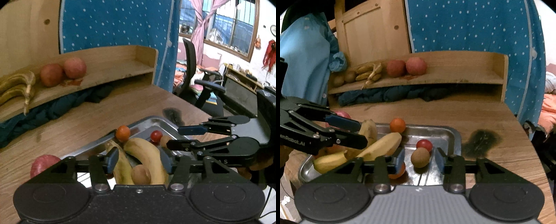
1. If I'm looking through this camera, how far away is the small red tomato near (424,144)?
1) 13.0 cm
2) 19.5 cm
2
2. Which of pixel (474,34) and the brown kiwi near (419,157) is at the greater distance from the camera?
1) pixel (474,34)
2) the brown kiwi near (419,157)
1
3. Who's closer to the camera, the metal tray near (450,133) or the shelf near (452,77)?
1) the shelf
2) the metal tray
2
